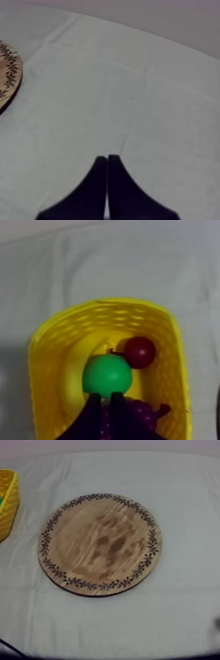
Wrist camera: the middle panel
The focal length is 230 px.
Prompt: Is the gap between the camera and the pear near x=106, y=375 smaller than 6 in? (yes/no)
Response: no

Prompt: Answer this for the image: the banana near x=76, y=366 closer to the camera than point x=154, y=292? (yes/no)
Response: yes

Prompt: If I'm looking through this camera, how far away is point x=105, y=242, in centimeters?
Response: ~43.0 cm

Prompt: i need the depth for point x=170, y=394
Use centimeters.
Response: ~30.6 cm

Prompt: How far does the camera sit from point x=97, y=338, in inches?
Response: ~13.5 in

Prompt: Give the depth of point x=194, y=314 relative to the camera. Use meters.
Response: ~0.380 m

